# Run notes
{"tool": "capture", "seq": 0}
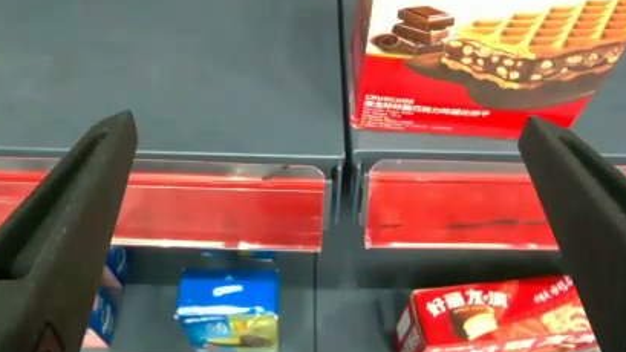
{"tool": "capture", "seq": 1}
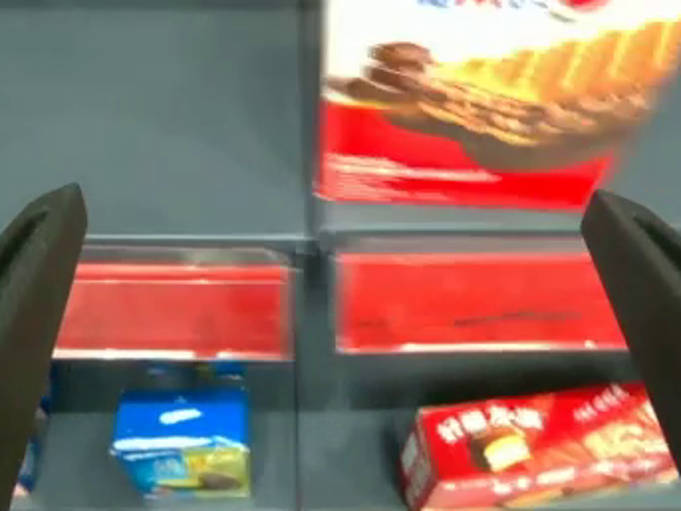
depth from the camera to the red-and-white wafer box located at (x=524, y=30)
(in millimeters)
176 mm
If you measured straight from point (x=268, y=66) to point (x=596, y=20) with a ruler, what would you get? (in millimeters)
148 mm
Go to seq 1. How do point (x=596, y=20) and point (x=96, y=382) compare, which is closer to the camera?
point (x=596, y=20)
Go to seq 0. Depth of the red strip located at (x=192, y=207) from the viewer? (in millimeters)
233 mm
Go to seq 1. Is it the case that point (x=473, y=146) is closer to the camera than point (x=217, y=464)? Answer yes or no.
yes
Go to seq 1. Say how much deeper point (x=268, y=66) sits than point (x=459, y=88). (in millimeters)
89 mm
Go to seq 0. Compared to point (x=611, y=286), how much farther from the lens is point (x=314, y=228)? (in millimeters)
146 mm
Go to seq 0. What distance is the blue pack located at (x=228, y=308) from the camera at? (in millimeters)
475 mm
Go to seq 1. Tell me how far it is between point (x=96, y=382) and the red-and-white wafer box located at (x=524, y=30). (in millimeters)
556 mm
